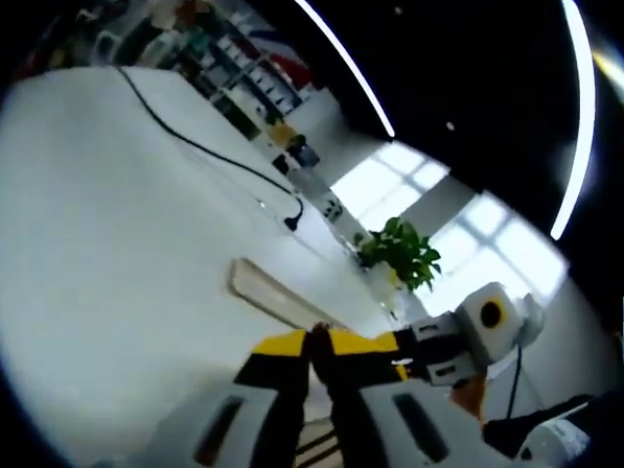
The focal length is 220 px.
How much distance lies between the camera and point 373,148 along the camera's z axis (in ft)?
13.63

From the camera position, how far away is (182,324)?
0.375 ft

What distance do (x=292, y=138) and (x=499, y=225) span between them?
2977 millimetres

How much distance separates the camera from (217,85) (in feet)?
10.88

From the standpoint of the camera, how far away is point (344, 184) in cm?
407.4

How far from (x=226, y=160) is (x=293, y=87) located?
15.305ft

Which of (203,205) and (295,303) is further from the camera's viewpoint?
(295,303)

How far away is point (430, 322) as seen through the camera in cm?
17.7

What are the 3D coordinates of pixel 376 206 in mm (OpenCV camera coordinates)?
(1032, -444, 3368)

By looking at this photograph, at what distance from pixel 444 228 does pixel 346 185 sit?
6.820ft

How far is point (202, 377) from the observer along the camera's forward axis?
97mm

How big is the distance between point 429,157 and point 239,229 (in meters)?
3.83

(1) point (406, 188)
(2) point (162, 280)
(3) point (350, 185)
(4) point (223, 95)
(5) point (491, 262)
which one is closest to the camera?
(2) point (162, 280)

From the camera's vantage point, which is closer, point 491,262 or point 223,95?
point 491,262

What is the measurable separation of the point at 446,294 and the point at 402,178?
2056 mm

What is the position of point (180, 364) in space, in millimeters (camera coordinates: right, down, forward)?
(-76, 74, 92)

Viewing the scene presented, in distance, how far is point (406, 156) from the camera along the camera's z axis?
3.55 meters

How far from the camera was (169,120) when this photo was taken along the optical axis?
0.924ft

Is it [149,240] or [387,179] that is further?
[387,179]

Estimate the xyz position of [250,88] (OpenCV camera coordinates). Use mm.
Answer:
(-1272, -2945, 3583)

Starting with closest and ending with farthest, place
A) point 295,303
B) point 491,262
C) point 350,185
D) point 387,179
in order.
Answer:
point 295,303
point 491,262
point 387,179
point 350,185

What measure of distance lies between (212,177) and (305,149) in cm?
314.5

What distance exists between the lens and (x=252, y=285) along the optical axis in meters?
0.22
